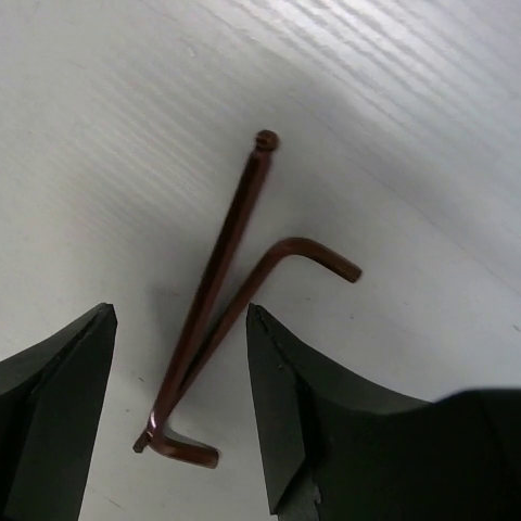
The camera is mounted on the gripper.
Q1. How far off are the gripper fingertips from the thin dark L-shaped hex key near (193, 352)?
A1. 4.3 cm

